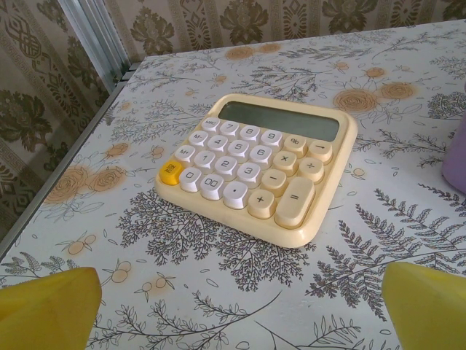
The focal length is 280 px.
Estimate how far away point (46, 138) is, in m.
0.35
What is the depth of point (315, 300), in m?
0.15
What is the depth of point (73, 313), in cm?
8.1
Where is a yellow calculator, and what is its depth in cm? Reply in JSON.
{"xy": [258, 168], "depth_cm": 19.5}
